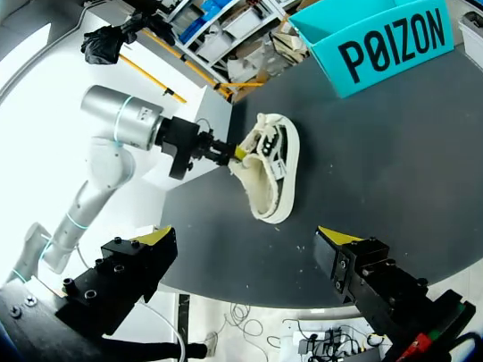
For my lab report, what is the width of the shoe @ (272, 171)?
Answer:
From the image, the width of the shoe @ (272, 171) is estimated at 135 mm.
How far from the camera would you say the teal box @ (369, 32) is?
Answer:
From where the picture was taken, the teal box @ (369, 32) is about 234 mm away.
